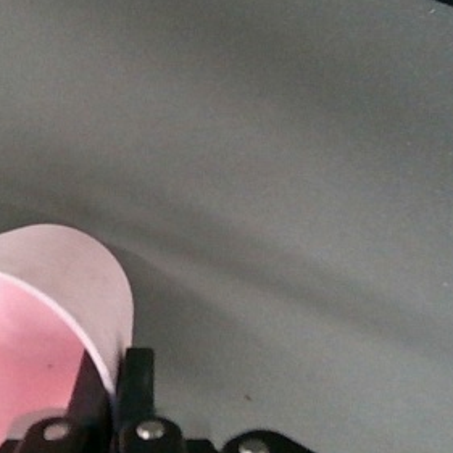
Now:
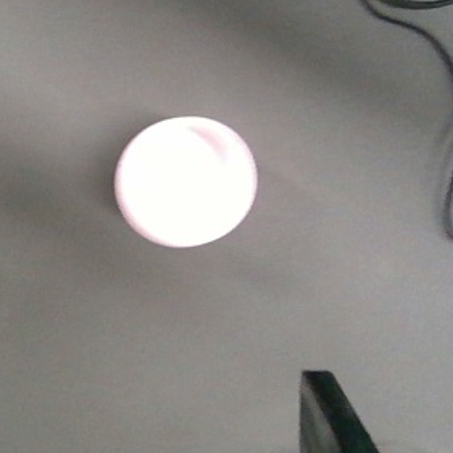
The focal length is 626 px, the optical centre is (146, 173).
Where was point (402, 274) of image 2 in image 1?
out of view
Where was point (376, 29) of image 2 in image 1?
[432, 22]
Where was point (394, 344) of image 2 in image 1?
out of view
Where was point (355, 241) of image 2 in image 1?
[408, 433]
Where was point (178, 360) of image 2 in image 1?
out of view
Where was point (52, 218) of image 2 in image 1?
out of view
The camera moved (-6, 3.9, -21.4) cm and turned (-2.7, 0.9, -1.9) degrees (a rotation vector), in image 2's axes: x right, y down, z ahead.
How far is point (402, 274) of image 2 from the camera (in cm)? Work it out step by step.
Same point in image 1: out of view, so can't triangulate
Depth ≈ 44.9 cm
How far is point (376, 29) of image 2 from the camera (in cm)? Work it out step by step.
Same point in image 1: (432, 22)
Lens distortion: small
Without the rotation = (432, 22) rotated by (2.7, -0.9, 1.9) degrees = (429, 1)
Shift in x = 429 - 376 = 53 px
Pixels from centre = 429 - 146 = 283 px
Depth = (focal length * move right - pixels from centre * move ahead) / shift = (626 * (-6) - 283 * (-21.4)) / 53 = (-3756 - (-6056.2)) / 53 = 2300.2 / 53 = 43.4 cm
